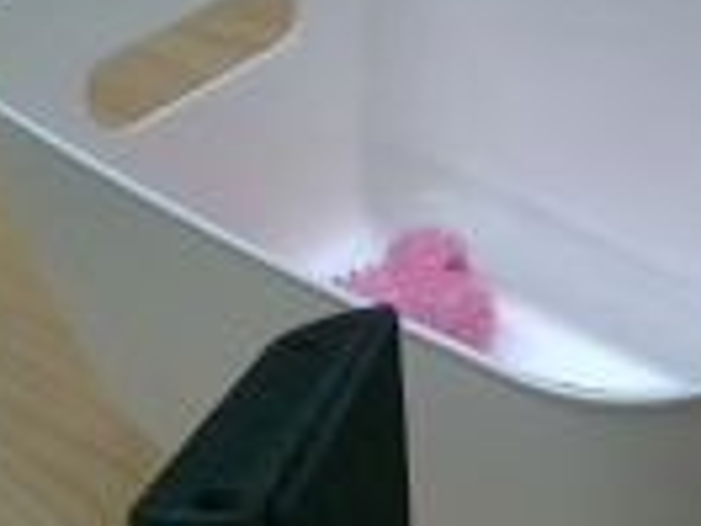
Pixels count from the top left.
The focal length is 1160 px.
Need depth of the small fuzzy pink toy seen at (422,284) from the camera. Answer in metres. Relative to the camera, the small fuzzy pink toy seen at (422,284) sits at a depth of 0.394 m.
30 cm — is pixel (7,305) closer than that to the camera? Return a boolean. False
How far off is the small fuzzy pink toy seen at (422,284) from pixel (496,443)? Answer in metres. The actual distance between pixel (496,443) and the small fuzzy pink toy seen at (422,284) is close to 0.188 m.
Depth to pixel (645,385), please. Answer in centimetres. The distance from the camera to pixel (645,385) is 37.2 cm.
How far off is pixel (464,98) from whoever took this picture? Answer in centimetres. The camera is separated from pixel (464,98) by 44.2 cm.
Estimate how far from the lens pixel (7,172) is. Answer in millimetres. From the viewpoint of this photo, pixel (7,172) is 319 mm away.
